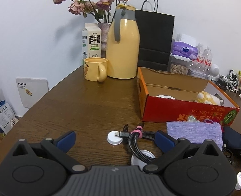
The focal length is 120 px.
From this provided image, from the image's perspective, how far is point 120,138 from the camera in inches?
8.87

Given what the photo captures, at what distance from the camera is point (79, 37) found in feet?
2.225

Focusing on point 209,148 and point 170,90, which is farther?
point 170,90

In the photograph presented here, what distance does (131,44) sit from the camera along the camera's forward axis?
1.490ft

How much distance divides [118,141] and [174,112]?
0.144m

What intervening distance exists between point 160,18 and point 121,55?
28.9 centimetres

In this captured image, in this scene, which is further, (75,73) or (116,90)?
(75,73)

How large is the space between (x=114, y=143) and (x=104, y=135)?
3.0 cm

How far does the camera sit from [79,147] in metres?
0.209

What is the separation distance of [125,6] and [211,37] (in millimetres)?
592

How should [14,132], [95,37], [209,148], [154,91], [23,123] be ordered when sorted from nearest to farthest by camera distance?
1. [209,148]
2. [14,132]
3. [23,123]
4. [154,91]
5. [95,37]

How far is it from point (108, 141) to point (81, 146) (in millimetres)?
53

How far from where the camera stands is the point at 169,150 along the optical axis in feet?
0.251

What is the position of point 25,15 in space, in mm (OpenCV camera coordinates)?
(-727, -646, 585)

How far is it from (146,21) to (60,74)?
0.658m

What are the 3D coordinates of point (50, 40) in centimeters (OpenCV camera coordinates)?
(-48.0, -39.9, 69.1)

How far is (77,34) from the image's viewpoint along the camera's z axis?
0.670 metres

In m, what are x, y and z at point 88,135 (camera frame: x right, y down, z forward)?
(-0.064, 0.076, 0.237)

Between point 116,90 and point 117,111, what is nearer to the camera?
point 117,111

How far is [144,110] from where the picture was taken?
0.893 ft

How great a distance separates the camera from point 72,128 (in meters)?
0.249

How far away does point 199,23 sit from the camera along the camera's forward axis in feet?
1.787

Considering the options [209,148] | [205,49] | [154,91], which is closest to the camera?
[209,148]
